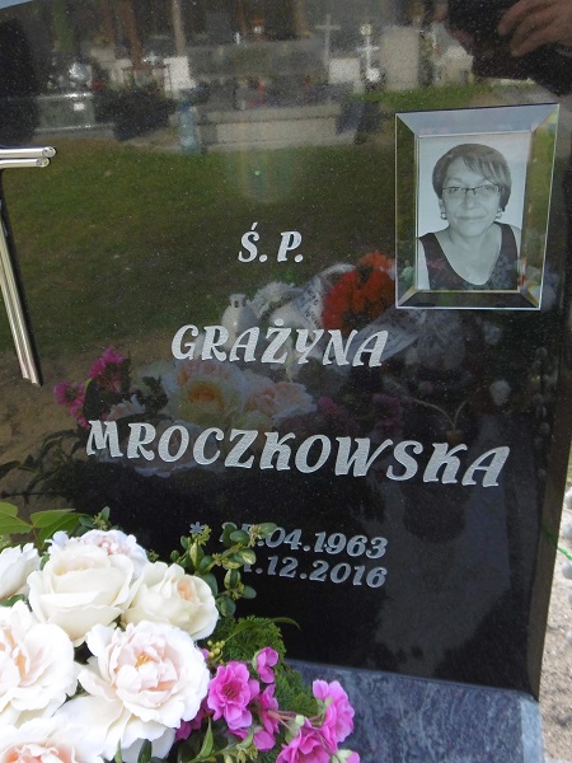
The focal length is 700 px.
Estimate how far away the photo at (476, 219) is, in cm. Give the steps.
Edges: (476, 107), (476, 308)
Actual span ≈ 14.9 cm
Apparent span = 308 - 107 = 201 px
Distance from the camera = focal length * actual span / apparent span = 700 * 14.9 / 201 = 51.9 cm
